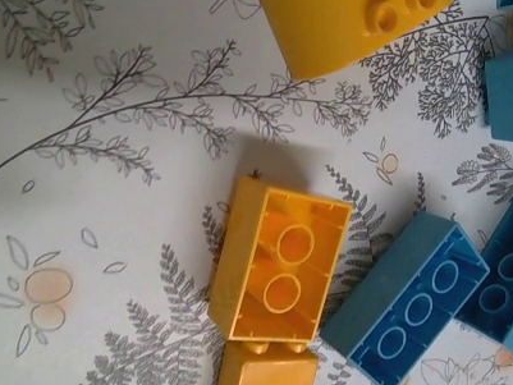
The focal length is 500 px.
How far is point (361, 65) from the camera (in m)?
0.171
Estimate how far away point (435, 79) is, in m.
0.187
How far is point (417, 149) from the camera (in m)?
0.193
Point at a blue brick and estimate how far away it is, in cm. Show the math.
Location: (420, 283)
Endpoints: (373, 268), (443, 326)
Apparent size = √((443 − 373)² + (326 − 268)²) = 91 px
Real size ≈ 3.6 cm
Depth = focal length × real size / apparent size = 500 × 3.6 / 91 = 19.8 cm
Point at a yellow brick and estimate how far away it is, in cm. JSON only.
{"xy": [266, 379], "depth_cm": 17.2}
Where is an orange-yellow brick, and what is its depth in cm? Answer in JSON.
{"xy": [340, 4], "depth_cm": 14.1}
